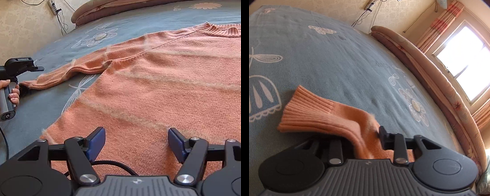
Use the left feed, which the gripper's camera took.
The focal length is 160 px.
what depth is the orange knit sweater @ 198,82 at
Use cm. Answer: 21.4
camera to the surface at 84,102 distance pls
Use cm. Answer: 27.8
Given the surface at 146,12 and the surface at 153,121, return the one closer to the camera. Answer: surface at 153,121
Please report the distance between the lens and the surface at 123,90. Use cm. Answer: 26.8
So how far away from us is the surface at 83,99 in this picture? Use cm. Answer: 28.4
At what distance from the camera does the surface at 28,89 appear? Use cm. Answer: 47.0
